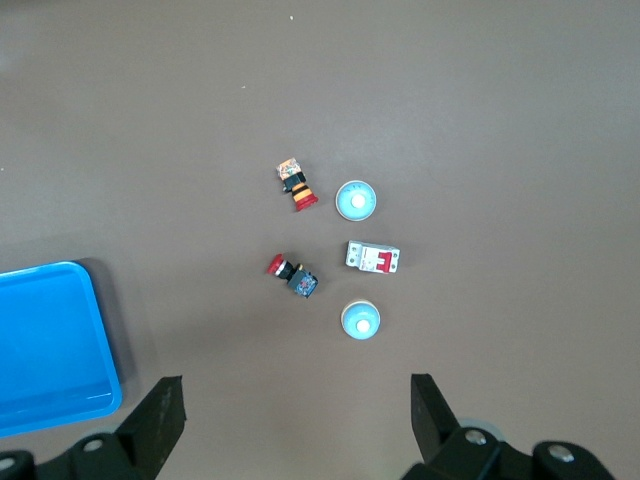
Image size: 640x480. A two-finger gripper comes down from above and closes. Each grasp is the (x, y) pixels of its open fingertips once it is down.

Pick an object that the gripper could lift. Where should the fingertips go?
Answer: [[337, 325], [383, 309]]

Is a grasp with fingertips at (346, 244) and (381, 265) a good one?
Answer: No

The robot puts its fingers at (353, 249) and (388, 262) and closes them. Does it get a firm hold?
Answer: No

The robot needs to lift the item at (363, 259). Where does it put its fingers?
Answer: [[369, 274], [373, 237]]

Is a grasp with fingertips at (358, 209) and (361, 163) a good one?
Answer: No

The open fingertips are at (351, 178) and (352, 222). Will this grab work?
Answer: Yes

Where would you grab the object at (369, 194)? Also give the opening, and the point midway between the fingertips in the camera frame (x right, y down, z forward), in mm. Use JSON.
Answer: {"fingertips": [[350, 225], [359, 175]], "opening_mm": 80, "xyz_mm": [52, -64, 615]}

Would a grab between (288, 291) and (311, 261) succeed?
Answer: Yes

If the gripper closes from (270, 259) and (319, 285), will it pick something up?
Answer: Yes

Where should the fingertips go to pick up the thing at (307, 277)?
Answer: [[284, 286], [305, 258]]

